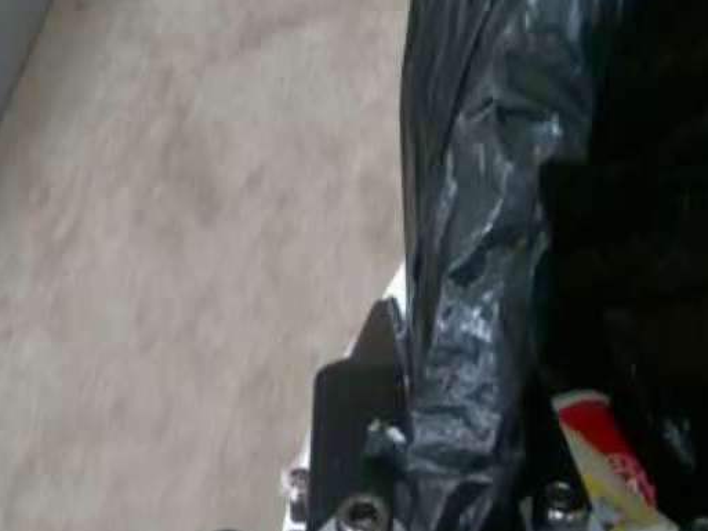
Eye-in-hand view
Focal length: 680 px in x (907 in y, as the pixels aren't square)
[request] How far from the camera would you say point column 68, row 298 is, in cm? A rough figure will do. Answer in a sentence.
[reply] It's about 54cm away.
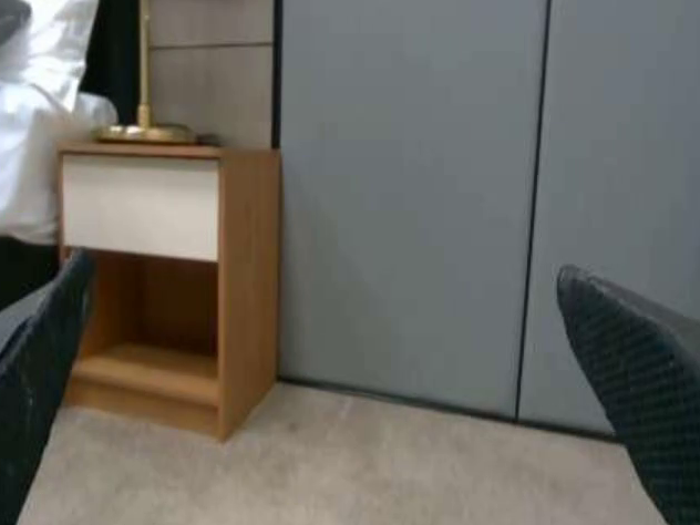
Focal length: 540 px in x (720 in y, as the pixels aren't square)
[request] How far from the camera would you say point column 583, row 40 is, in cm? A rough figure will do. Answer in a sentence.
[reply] It's about 111cm away.
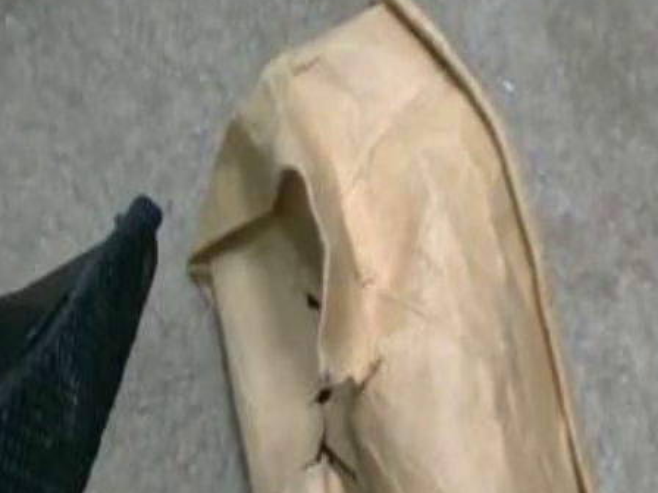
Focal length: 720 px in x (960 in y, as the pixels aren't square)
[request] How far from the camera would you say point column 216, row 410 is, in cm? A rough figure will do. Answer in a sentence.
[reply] It's about 19cm away.
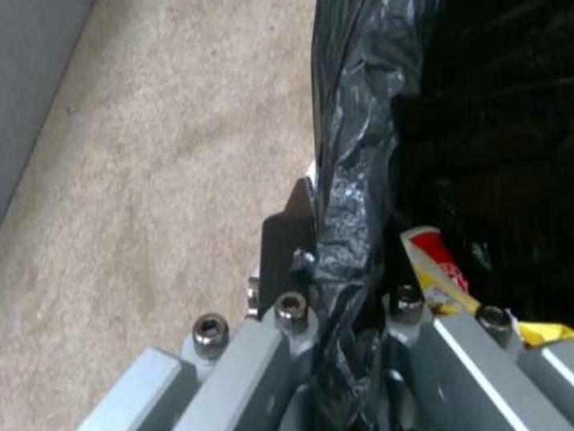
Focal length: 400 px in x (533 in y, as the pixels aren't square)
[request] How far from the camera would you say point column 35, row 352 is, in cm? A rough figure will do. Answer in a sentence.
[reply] It's about 43cm away.
